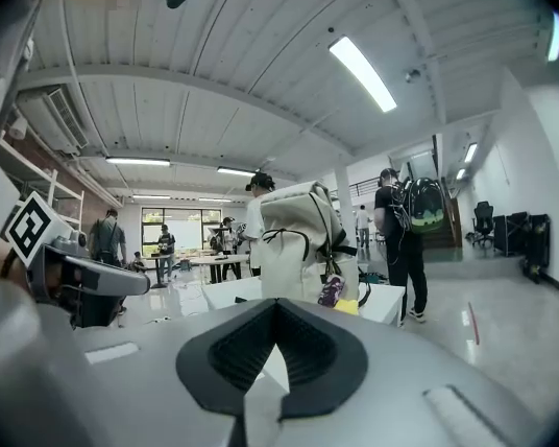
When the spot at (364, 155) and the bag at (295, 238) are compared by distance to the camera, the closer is the bag at (295, 238).
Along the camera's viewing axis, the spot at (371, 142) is 2.92 m out.
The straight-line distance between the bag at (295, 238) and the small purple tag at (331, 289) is 0.17 m.
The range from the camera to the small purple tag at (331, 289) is 0.38 m.
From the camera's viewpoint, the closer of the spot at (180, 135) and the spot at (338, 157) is the spot at (180, 135).
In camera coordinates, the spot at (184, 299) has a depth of 2.45 m.
